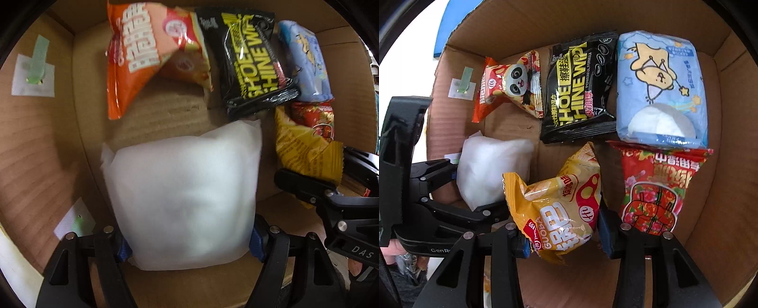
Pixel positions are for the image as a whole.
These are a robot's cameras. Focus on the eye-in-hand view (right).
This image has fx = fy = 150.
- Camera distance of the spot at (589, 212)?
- From the viewpoint of this photo, the spot at (589, 212) is 3.6 inches away.
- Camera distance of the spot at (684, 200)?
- From the viewpoint of this photo, the spot at (684, 200) is 4.0 inches away.
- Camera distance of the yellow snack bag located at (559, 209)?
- From the viewpoint of this photo, the yellow snack bag located at (559, 209) is 3.3 inches away.
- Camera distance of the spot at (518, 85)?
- From the viewpoint of this photo, the spot at (518, 85) is 5.0 inches away.
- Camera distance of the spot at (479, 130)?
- From the viewpoint of this photo, the spot at (479, 130) is 7.8 inches away.
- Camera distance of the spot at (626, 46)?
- From the viewpoint of this photo, the spot at (626, 46) is 3.0 inches away.
